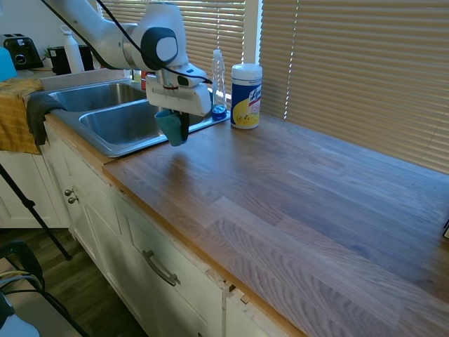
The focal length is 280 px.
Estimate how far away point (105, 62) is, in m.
0.612
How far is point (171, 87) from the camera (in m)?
0.700
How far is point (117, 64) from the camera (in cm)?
60.5
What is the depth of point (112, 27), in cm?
57.6
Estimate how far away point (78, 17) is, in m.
0.518
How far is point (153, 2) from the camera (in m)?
0.586
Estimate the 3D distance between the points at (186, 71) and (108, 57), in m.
0.175
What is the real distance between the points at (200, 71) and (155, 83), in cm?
13.9
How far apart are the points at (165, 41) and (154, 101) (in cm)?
22.8
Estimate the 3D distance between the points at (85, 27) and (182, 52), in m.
0.209
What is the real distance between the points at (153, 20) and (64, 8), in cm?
16.0
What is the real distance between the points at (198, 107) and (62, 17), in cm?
32.5
